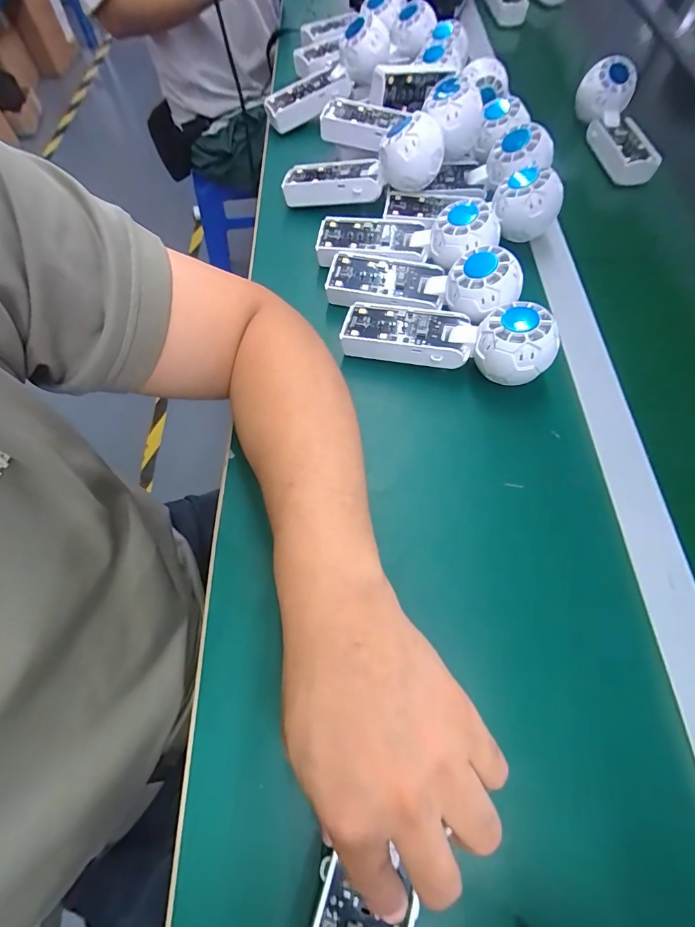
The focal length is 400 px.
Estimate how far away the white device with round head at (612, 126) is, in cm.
50.7
